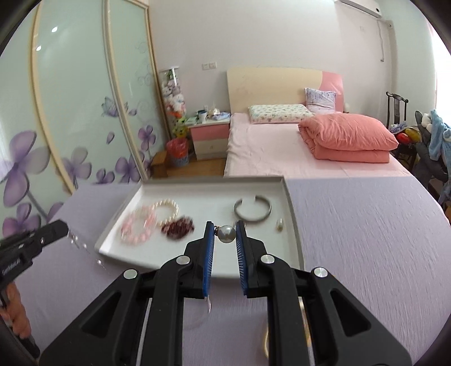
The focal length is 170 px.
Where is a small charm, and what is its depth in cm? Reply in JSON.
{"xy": [279, 225], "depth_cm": 26.4}
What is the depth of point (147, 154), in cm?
174.2
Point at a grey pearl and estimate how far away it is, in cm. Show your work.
Pixel: (226, 233)
Opposite edges: (226, 225), (226, 243)
Size in pixels = 243 - 225 = 18 px
Physical size ≈ 1.3 cm
Distance from the camera = focal length × physical size / size in pixels = 170 × 1.3 / 18 = 12.3 cm
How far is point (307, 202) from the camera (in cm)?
30.9
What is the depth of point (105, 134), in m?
1.125
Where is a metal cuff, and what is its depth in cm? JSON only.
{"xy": [262, 198], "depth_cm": 32.3}
